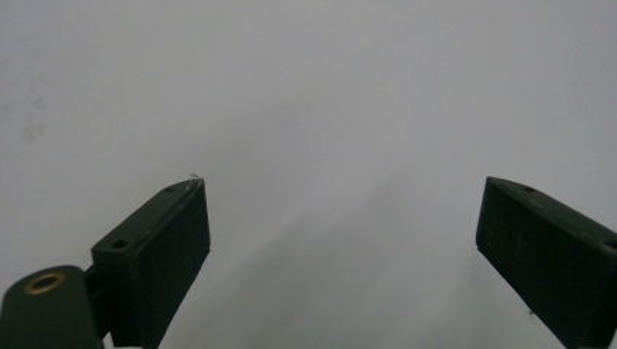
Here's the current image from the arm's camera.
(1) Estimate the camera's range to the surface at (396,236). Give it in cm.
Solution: Around 13.6 centimetres.
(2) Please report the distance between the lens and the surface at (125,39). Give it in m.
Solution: Around 0.212 metres.
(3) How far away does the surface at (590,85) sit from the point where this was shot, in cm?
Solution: Around 17.2 centimetres.
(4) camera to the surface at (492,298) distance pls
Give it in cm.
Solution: Around 12.1 centimetres.
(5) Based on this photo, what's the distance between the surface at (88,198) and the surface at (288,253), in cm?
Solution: Around 10.3 centimetres.
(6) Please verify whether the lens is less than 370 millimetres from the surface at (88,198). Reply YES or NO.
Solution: YES.
